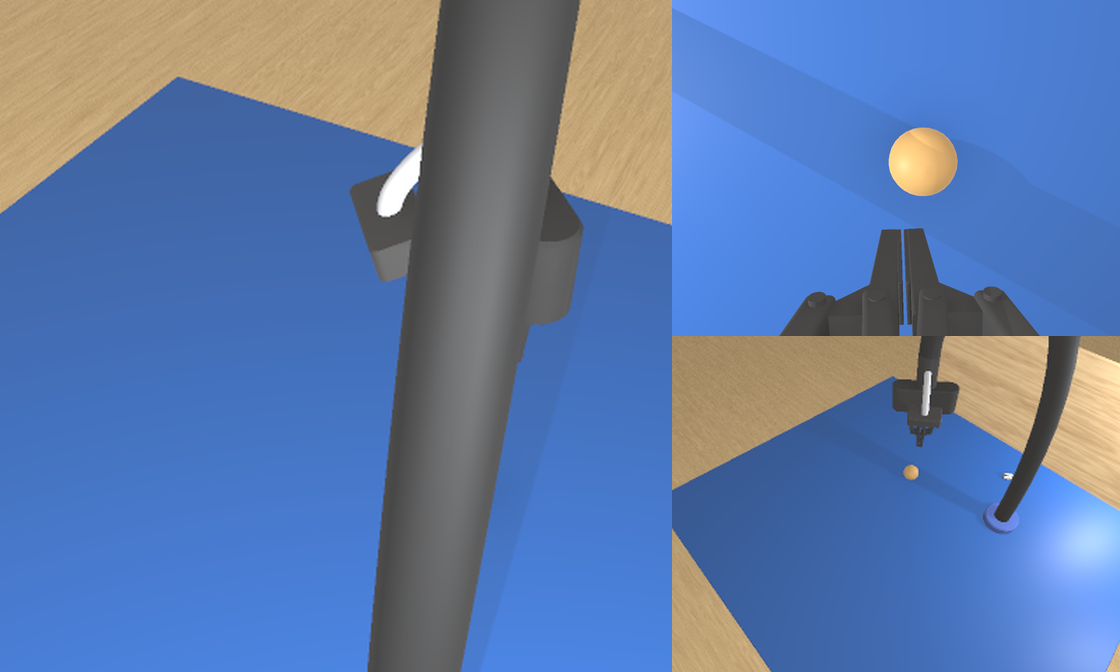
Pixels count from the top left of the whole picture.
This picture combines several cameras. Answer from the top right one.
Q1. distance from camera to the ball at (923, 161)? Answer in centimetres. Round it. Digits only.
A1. 23

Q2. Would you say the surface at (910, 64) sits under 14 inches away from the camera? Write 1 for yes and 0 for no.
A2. 1

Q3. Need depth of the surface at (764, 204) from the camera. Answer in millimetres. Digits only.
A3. 283

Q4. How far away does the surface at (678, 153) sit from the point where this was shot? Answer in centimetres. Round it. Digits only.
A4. 27

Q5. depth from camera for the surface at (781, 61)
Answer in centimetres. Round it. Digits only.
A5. 25

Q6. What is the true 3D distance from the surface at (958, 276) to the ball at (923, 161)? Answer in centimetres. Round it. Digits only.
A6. 11

